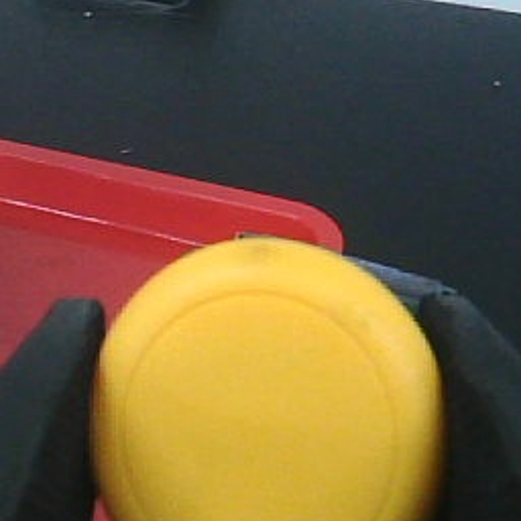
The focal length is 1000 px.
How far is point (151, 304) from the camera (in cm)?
10.7
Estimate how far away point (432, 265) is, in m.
0.580
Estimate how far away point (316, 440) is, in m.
0.101
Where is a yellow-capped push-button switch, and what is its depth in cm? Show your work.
Pixel: (267, 399)
Endpoints: (94, 430), (442, 430)
Span in pixels = 442 − 94 = 348 px
Actual span ≈ 3.6 cm
Depth = focal length × actual span / span in pixels = 1000 × 3.6 / 348 = 10.3 cm
